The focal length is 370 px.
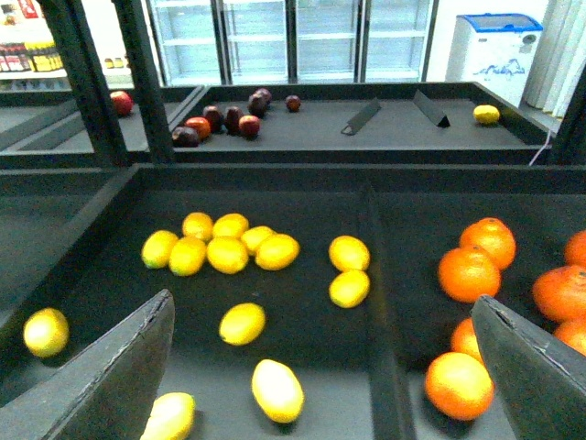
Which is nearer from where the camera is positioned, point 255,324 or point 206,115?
point 255,324

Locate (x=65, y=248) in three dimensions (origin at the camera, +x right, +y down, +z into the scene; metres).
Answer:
(-0.439, 0.047, 0.697)

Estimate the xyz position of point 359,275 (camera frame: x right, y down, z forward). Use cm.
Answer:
(11.5, 8.8, 63.3)

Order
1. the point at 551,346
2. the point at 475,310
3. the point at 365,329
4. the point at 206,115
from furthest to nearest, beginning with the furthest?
the point at 206,115 > the point at 365,329 > the point at 475,310 > the point at 551,346

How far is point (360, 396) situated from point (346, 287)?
0.582ft

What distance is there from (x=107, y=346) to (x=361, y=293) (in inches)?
22.51

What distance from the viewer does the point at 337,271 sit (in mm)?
715

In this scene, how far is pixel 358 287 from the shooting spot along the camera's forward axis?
2.025 feet

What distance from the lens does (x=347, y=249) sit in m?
0.68

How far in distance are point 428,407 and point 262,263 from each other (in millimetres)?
369

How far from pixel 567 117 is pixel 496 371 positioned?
110.9 cm

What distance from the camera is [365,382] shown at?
513 mm

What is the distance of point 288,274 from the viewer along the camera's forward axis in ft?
2.34

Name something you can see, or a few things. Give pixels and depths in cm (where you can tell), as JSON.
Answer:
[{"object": "raised divider", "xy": [374, 303]}, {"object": "lemon", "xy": [243, 323], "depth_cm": 56.2}, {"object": "mango", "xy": [276, 390], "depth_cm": 45.4}]

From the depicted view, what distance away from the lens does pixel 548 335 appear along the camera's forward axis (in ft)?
0.27

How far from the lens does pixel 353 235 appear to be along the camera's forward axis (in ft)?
2.66

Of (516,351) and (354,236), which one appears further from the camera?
(354,236)

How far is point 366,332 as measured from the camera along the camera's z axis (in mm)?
585
